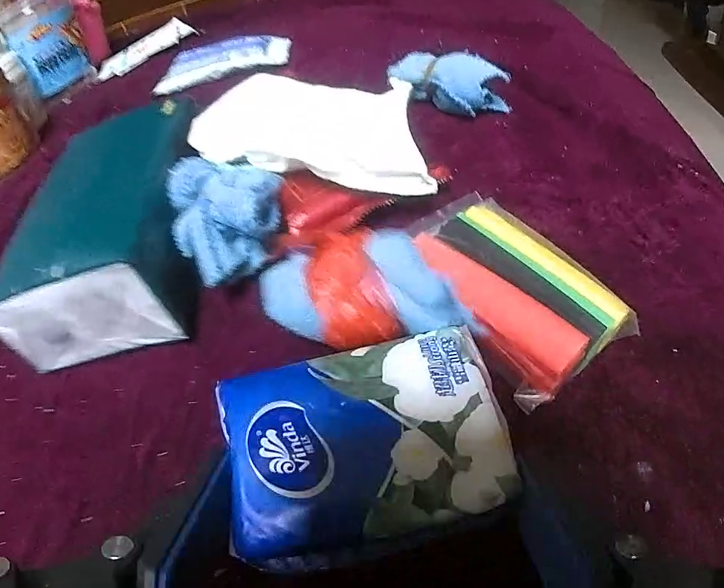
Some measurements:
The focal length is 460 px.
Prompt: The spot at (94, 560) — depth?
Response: 6.4 cm

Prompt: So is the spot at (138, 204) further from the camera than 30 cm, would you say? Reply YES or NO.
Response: NO

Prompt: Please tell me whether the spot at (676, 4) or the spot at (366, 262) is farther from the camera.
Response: the spot at (676, 4)

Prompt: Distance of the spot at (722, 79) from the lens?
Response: 179.7 cm

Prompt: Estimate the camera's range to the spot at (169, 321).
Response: 17.0 cm

